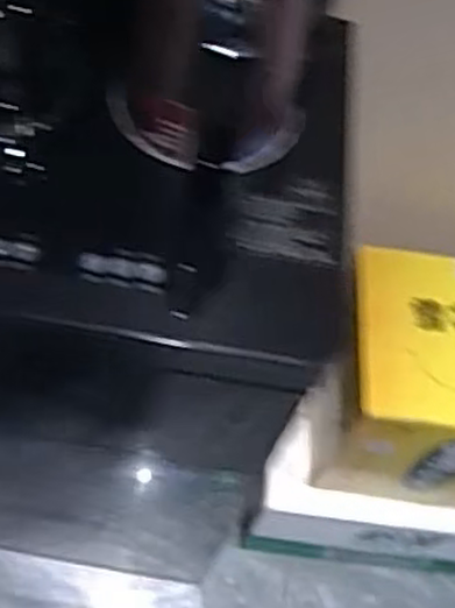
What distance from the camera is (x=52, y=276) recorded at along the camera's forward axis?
1.891 feet

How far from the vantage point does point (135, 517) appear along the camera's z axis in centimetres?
134.4

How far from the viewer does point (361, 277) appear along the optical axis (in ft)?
3.20

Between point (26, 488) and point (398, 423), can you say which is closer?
point (398, 423)

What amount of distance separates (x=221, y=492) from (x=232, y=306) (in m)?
0.81

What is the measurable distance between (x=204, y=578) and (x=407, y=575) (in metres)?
0.32

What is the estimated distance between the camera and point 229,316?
1.897 ft

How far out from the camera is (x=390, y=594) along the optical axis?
1331 mm

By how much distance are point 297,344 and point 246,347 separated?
34mm

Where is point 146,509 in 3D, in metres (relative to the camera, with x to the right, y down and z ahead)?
(-0.132, 0.319, 1.346)

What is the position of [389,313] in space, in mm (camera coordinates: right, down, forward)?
(183, 8, 961)

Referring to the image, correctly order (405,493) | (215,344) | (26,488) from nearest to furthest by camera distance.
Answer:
(215,344) < (405,493) < (26,488)

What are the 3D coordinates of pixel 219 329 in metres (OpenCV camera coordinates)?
(-0.006, 0.016, 0.573)

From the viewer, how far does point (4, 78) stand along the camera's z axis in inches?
25.46

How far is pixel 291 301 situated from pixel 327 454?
55.8 cm

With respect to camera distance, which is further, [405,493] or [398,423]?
[405,493]

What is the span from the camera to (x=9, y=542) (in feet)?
4.18

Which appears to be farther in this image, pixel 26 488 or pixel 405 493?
pixel 26 488

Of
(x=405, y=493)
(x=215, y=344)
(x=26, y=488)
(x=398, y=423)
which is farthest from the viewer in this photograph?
(x=26, y=488)

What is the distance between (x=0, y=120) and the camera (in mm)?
639

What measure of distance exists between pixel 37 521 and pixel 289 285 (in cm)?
89.8

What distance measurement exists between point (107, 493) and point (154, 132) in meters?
0.87

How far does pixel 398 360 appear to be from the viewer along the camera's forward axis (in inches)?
36.96
